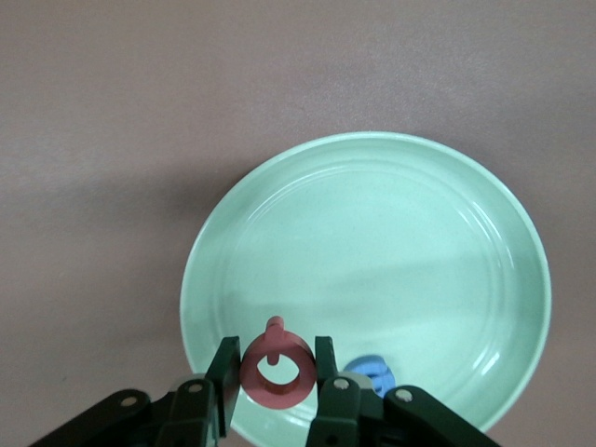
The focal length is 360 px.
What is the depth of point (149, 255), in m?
0.214
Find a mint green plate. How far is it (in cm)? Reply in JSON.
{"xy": [379, 239], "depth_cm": 20.6}
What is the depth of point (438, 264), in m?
0.208
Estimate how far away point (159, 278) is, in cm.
21.6
